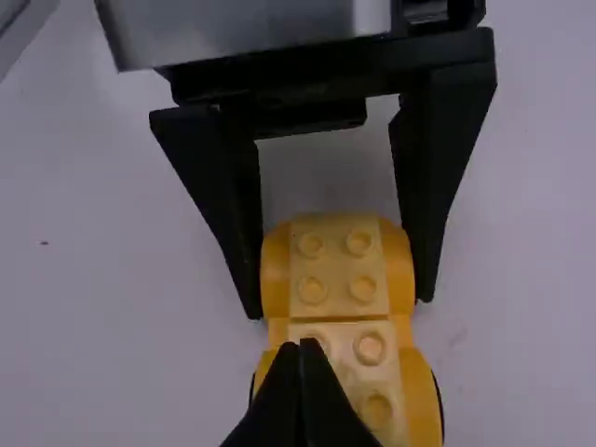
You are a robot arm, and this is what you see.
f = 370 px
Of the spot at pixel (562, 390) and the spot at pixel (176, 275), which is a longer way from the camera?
Probably the spot at pixel (176, 275).
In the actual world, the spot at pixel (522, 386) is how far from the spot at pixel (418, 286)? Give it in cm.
Looks like 5.2 centimetres.
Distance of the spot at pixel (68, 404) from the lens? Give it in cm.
14.4 centimetres from the camera.
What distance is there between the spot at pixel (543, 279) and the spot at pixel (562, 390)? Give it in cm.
Somewhere around 4.3 centimetres.
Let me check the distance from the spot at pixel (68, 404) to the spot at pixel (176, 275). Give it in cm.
Looks like 6.5 centimetres.
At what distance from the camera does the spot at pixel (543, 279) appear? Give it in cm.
I'd say 15.1 centimetres.
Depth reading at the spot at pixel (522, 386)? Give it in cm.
It's roughly 13.2 centimetres from the lens.
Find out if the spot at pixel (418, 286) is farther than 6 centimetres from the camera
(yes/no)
Yes.
